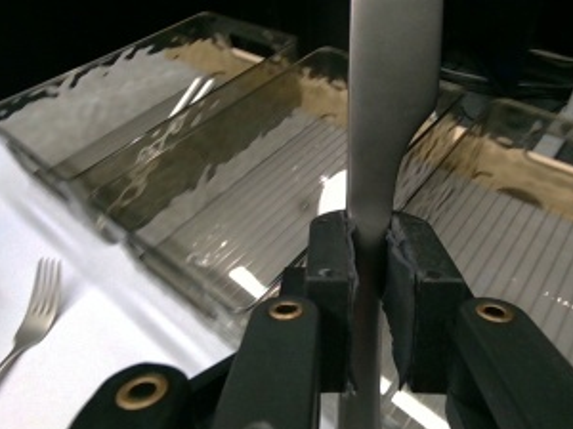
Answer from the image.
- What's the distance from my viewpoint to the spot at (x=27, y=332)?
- 315 millimetres
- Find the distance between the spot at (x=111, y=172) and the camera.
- 328 millimetres
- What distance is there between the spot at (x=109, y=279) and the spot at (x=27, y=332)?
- 63 millimetres
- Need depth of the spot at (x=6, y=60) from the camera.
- 687 millimetres
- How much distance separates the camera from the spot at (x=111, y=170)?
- 327 millimetres
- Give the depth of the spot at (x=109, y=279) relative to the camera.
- 339 millimetres
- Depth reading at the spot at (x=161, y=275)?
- 305 millimetres
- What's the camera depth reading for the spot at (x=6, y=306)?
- 337 millimetres
